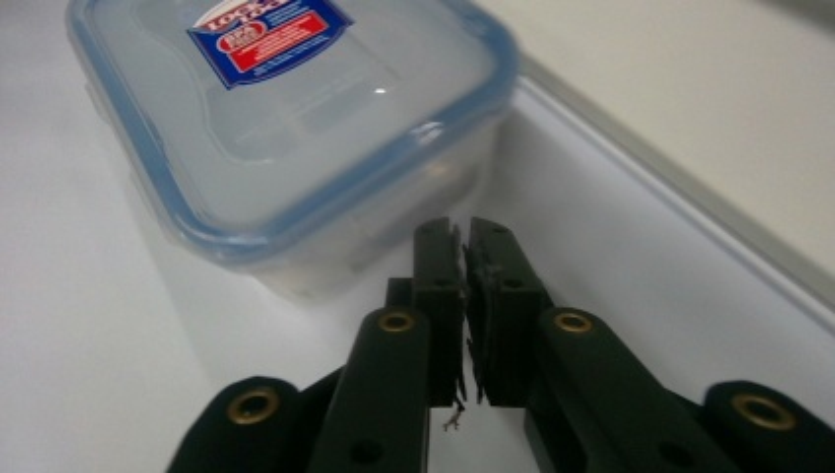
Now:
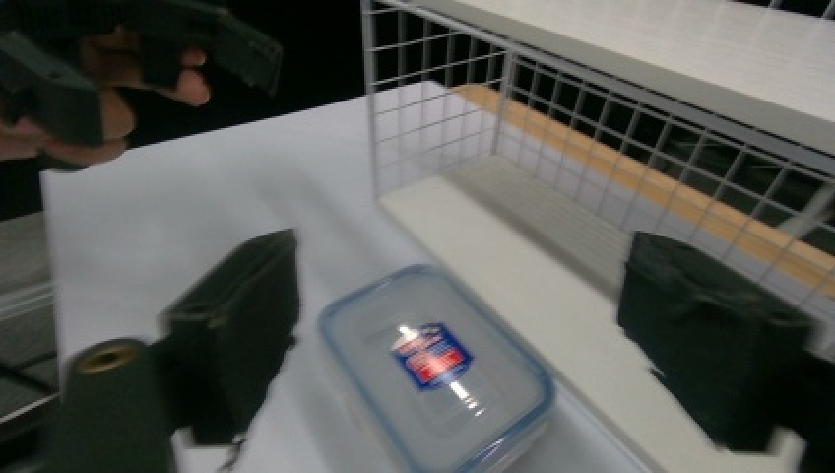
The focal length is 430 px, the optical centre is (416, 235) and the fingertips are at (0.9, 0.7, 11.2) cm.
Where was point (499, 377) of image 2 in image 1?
[396, 49]
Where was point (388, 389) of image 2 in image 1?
[170, 90]
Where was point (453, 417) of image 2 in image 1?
[288, 125]
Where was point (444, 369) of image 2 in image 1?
[285, 47]
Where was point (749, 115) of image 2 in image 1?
out of view
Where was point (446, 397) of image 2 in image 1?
[279, 91]
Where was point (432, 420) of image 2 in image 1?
[244, 134]
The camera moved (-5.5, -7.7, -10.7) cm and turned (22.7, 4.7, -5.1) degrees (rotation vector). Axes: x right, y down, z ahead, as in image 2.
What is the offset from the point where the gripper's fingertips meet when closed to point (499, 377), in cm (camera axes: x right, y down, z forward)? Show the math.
Same point in image 1: (396, 49)
Lens distortion: small
With the camera's turn undone = (396, 49) rotated by (-22.7, -4.7, 5.1) degrees = (371, 227)
Parallax in y = 227 - 377 = -150 px
Pixels from centre = 227 - 235 = -8 px
Depth = (focal length × move down - pixels from centre × move ahead) / parallax = (430 × (-7.7) - (-8) × (-10.7)) / (-150) = (-3311 - 85.6) / (-150) = -3396.6 / (-150) = 22.6 cm
Right of the camera = (x - centre x) × depth / focal length = (499 - 416) × 22.6 / 430 = 4.4 cm
Down from the camera = (y - centre y) × depth / focal length = (377 - 235) × 22.6 / 430 = 7.5 cm
From the fingertips = (right, down, depth) - fingertips = (4.4, 7.5, 22.6) - (0.9, 0.7, 11.2) = (3.5, 6.8, 11.4) cm
Would the fingertips close on that exact spot? no
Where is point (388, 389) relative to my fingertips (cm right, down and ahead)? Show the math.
Same point in image 1: (170, 90)
Lens distortion: small
With the camera's turn undone = (170, 90) rotated by (-22.7, -4.7, 5.1) degrees = (144, 240)
Parallax in x = 144 - 388 = -244 px
Pixels from centre = 144 - 416 = -272 px
Depth = (focal length × move right - pixels from centre × move ahead) / parallax = (430 × (-5.5) - (-272) × (-10.7)) / (-244) = (-2365 - 2910.4) / (-244) = -5275.4 / (-244) = 21.6 cm
Right of the camera = (x - centre x) × depth / focal length = (388 - 416) × 21.6 / 430 = -1.4 cm
Down from the camera = (y - centre y) × depth / focal length = (389 - 235) × 21.6 / 430 = 7.7 cm
From the fingertips = (right, down, depth) - fingertips = (-1.4, 7.7, 21.6) - (0.9, 0.7, 11.2) = (-2.3, 7.0, 10.4) cm
Would the fingertips close on that exact spot? no
